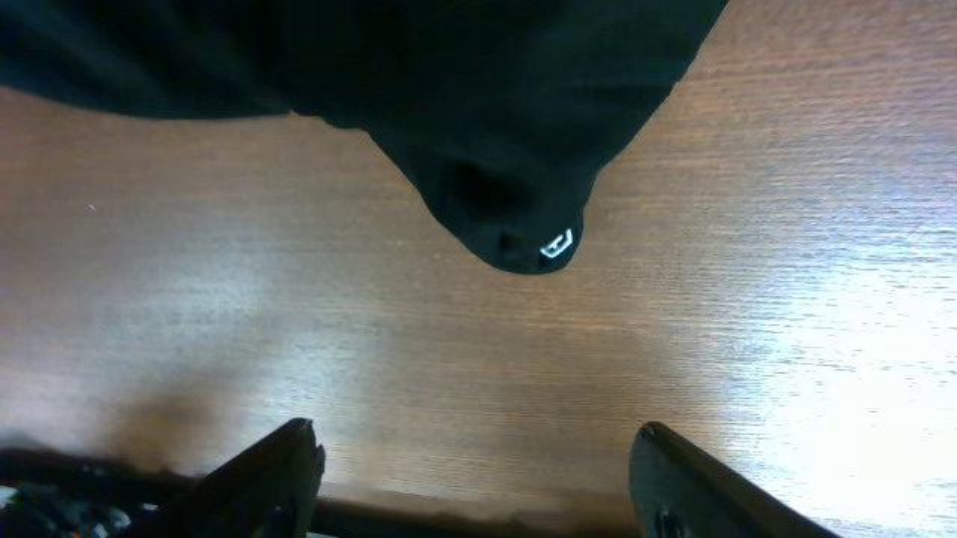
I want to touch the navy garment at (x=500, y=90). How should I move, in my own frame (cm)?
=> Right by 0.8 cm, up by 5.7 cm, forward by 10.7 cm.
